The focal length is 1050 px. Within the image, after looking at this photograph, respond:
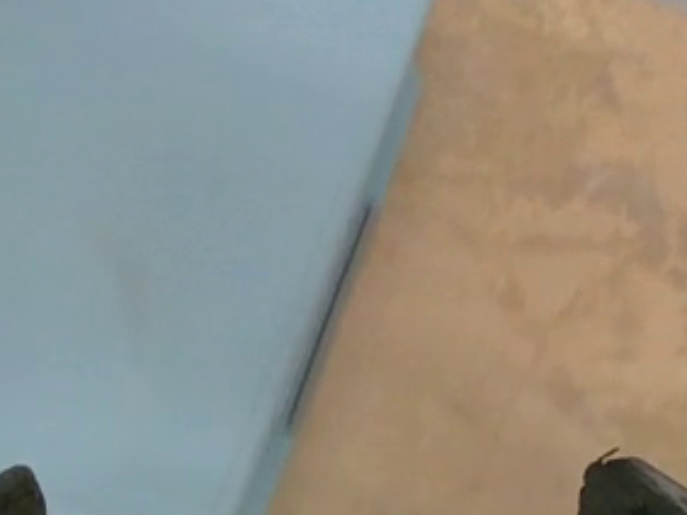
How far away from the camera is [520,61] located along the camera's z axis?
0.385m

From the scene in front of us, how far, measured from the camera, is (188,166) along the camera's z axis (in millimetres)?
265

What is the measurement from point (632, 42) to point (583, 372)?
0.130 metres

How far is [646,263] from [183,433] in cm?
20.0

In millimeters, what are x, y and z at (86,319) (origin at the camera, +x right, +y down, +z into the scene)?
(-61, 15, 251)

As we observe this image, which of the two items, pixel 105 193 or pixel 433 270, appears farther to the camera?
pixel 433 270

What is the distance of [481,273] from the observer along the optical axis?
0.362 metres

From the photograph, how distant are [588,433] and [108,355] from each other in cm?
18.0

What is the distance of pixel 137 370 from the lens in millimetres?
250

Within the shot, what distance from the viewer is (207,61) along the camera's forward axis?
0.272 m

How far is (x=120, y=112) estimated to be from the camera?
10.43 inches

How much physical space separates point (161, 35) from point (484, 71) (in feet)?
0.484

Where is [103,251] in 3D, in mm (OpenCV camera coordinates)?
(-58, -1, 255)

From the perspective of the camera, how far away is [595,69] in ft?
1.282

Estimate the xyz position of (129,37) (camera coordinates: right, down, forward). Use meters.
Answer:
(-0.054, -0.055, 0.270)

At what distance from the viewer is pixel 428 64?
0.378 m

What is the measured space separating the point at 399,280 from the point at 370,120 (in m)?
0.091

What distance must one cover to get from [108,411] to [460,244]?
0.157 m

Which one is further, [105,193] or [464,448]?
[464,448]

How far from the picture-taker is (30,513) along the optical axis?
14.2cm
